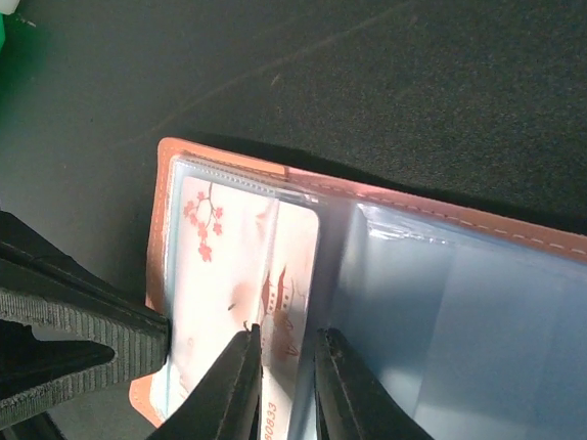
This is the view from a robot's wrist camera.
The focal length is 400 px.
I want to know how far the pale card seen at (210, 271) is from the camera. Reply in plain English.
The pale card seen at (210, 271) has a depth from the camera of 116 mm.
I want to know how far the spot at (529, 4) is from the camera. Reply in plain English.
The spot at (529, 4) has a depth from the camera of 75 mm.
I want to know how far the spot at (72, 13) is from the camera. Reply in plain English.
The spot at (72, 13) has a depth from the camera of 199 mm.
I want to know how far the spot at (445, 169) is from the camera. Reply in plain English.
The spot at (445, 169) has a depth from the camera of 85 mm.
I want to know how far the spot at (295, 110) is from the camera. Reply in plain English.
The spot at (295, 110) has a depth from the camera of 109 mm.
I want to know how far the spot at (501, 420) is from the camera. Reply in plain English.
The spot at (501, 420) has a depth from the camera of 76 mm.
